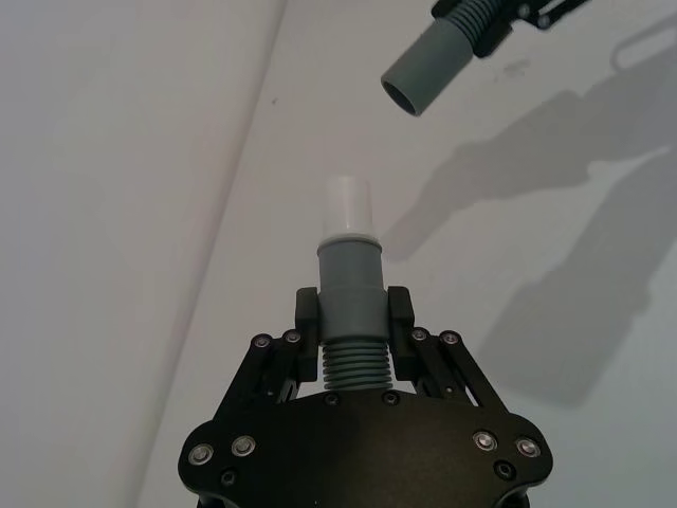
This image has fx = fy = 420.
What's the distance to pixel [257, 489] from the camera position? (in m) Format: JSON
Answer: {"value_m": 0.088}
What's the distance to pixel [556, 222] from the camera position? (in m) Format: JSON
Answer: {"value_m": 0.258}
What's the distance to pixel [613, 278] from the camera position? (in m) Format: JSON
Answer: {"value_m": 0.226}
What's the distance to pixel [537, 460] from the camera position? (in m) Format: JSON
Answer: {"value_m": 0.095}
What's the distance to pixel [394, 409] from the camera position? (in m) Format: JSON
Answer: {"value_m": 0.107}
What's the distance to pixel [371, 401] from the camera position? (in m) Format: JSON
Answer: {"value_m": 0.109}
